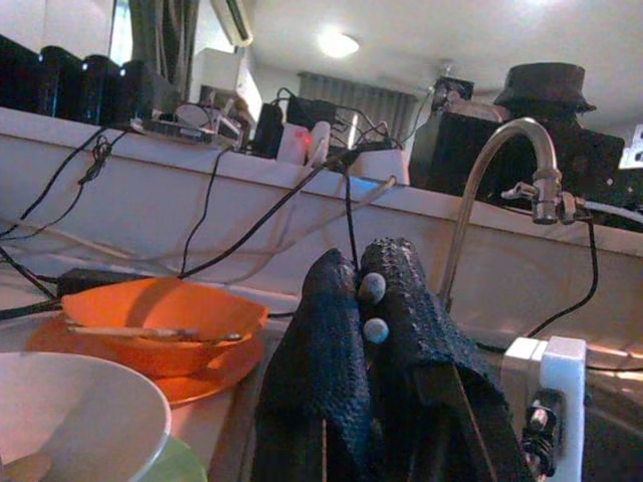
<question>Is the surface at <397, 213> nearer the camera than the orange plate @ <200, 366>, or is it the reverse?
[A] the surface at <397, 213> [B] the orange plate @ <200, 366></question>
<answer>B</answer>
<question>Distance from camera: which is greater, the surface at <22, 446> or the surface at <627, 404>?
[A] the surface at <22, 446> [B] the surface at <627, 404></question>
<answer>B</answer>
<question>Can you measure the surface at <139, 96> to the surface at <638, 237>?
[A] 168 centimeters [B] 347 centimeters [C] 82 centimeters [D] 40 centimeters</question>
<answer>C</answer>
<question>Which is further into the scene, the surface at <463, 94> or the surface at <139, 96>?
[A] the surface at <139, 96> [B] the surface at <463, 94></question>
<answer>B</answer>
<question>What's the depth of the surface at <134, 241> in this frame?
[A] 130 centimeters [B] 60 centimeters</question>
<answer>B</answer>
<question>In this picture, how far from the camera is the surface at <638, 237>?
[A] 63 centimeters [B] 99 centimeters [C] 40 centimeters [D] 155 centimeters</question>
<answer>A</answer>
